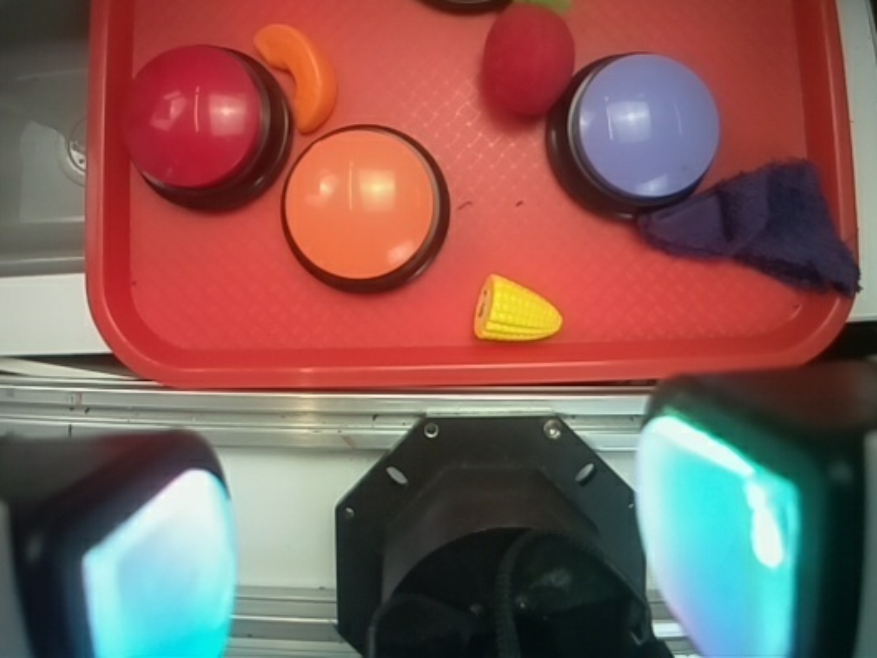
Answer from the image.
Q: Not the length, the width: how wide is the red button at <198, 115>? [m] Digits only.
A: 0.081
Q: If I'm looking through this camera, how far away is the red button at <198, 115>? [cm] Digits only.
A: 25.9
